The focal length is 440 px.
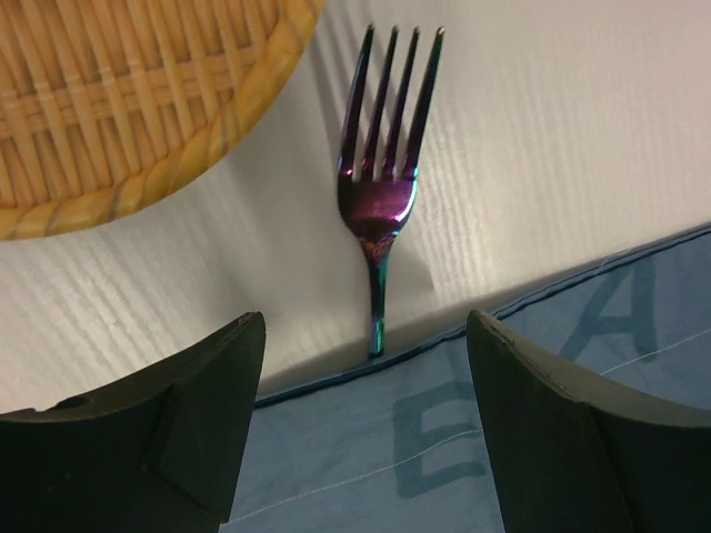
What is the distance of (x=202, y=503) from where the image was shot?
0.094 m

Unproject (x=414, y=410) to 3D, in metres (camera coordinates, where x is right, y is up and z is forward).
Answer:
(0.022, -0.057, 0.174)

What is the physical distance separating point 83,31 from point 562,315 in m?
0.179

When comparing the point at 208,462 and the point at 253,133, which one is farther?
the point at 253,133

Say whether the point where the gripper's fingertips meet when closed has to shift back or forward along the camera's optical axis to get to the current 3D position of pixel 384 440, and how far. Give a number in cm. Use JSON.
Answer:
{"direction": "forward", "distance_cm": 2.7}

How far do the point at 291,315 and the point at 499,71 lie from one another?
105mm

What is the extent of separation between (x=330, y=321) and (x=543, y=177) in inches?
3.57

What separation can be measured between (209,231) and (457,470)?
0.145 meters

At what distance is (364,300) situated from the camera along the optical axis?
0.154 m

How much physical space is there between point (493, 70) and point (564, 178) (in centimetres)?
4.7

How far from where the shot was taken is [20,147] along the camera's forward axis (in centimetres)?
10.4

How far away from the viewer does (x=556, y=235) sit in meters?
0.161

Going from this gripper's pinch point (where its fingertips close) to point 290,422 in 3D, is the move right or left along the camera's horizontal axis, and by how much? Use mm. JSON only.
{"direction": "left", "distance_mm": 28}

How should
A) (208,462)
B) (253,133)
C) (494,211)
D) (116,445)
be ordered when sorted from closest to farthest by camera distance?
(116,445) → (208,462) → (253,133) → (494,211)

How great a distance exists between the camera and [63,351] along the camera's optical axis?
138 mm

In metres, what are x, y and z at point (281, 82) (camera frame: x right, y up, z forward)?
(-0.019, 0.045, 0.105)

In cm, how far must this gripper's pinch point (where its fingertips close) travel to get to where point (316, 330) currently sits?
1.8

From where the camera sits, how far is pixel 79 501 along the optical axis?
0.059 metres

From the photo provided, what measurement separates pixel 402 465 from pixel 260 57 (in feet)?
0.530

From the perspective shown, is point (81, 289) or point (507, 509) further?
point (81, 289)

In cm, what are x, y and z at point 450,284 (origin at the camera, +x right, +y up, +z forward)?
(3.3, -0.6, 15.9)

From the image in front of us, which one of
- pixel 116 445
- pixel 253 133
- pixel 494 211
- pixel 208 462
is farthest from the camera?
pixel 494 211

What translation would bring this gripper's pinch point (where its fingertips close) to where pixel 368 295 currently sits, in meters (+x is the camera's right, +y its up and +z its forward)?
(0.002, 0.009, 0.004)

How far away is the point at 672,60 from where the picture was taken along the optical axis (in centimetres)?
14.7

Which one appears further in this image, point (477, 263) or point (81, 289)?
point (477, 263)

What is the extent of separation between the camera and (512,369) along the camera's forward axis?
3.97 inches

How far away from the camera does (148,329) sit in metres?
0.141
